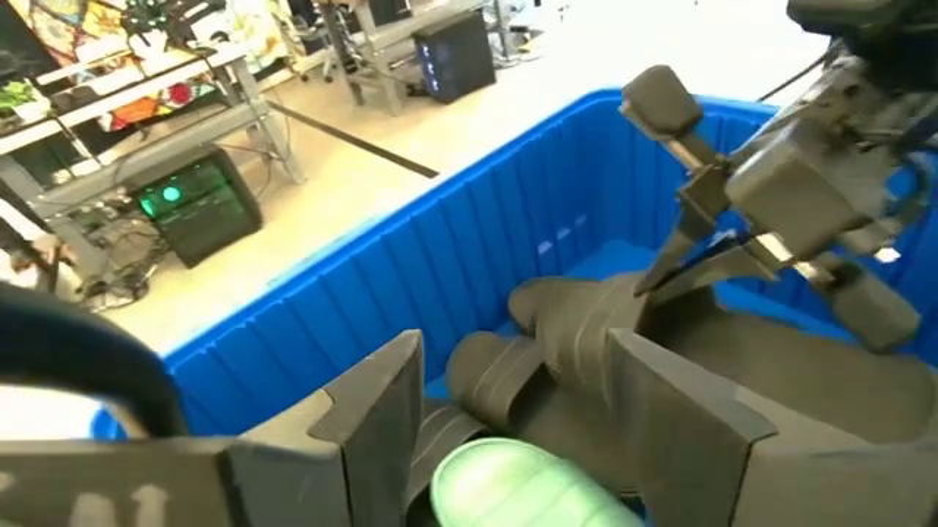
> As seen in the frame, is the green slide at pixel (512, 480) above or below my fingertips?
below
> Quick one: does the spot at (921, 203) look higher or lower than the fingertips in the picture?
higher
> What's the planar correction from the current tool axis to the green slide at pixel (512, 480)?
1.7 cm right, 19.7 cm down
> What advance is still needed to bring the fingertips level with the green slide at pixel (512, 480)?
16.3 cm
